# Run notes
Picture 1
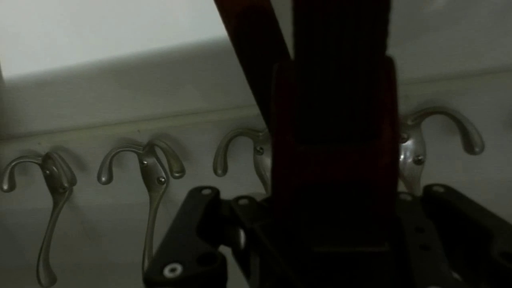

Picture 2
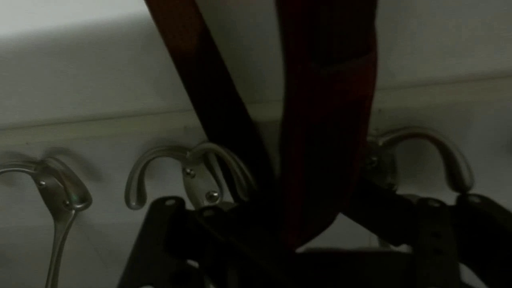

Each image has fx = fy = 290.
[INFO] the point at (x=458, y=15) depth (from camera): 0.129 metres
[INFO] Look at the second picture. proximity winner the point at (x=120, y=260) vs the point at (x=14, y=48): the point at (x=14, y=48)
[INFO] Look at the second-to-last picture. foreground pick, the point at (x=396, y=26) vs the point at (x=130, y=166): the point at (x=396, y=26)
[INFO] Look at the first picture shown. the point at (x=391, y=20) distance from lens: 0.184 metres
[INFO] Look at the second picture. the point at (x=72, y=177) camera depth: 0.158 metres
